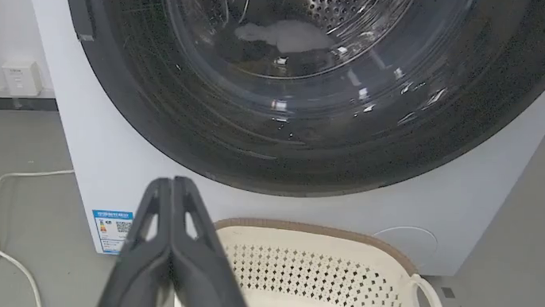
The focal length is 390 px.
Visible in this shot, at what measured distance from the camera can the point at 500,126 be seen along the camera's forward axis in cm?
47.2

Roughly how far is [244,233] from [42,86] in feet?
2.717

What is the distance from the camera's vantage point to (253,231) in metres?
0.600

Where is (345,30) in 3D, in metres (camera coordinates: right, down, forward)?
(0.079, -0.138, 0.471)

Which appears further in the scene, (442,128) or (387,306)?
(387,306)

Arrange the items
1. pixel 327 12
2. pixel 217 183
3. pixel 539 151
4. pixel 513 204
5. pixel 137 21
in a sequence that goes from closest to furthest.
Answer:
pixel 137 21 → pixel 327 12 → pixel 217 183 → pixel 513 204 → pixel 539 151

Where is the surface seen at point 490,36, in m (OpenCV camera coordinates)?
(0.206, -0.113, 0.429)

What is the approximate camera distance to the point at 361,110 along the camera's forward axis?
48.8 centimetres

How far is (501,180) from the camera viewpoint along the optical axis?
0.587 metres

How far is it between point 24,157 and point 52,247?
1.134 ft

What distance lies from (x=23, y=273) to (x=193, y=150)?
1.463 ft

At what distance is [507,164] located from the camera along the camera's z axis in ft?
1.872

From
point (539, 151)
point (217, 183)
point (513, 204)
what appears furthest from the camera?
point (539, 151)

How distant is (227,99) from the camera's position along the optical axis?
484 millimetres

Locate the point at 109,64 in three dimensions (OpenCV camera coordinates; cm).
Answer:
(-18.0, -10.1, 40.9)

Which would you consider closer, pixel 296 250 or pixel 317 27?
pixel 317 27

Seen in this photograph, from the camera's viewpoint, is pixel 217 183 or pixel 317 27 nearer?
pixel 317 27

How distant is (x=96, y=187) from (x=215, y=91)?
9.78 inches

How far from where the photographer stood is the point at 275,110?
0.503 metres

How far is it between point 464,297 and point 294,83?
0.490 m

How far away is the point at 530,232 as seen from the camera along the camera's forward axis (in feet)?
2.830

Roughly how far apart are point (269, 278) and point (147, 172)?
10.66 inches

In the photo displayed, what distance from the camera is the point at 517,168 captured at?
57.4cm
